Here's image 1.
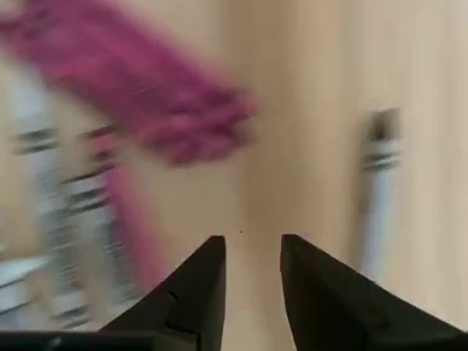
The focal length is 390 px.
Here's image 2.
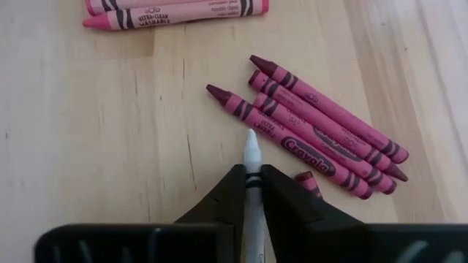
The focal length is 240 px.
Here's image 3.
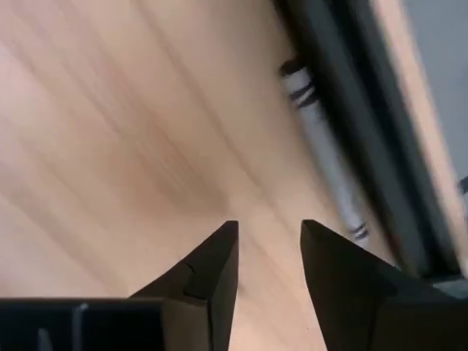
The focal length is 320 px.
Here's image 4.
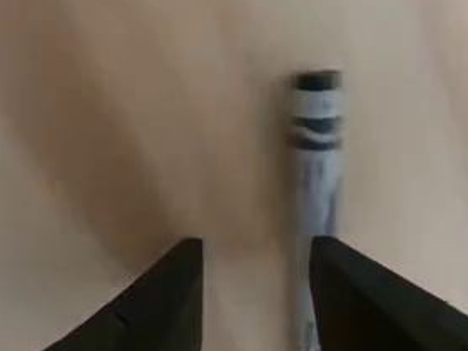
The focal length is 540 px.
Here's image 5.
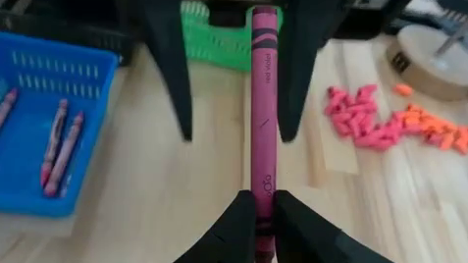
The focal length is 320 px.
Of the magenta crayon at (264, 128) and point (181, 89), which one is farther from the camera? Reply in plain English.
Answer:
Looking at point (181, 89) and the magenta crayon at (264, 128), the one further back is point (181, 89).
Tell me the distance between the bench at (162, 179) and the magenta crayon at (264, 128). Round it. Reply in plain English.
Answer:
The direct distance between the bench at (162, 179) and the magenta crayon at (264, 128) works out to 0.21 metres.
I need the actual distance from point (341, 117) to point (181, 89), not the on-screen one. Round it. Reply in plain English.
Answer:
As the crow flies, point (341, 117) to point (181, 89) is 0.30 metres.
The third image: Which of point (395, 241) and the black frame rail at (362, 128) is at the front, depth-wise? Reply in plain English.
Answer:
Comparing point (395, 241) and the black frame rail at (362, 128), the smaller distance from the camera belongs to the black frame rail at (362, 128).
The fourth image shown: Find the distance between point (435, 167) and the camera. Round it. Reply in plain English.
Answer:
Point (435, 167) appears at a camera distance of 0.13 metres.
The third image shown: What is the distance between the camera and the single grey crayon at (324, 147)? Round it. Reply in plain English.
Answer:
The single grey crayon at (324, 147) lies at roughly 0.12 metres from the camera.
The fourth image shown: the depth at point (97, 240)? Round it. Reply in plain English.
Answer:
The z-distance from the camera to point (97, 240) is 0.11 metres.
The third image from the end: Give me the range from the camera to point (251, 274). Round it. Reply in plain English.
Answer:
Relative to the camera, point (251, 274) sits at a depth of 0.14 metres.
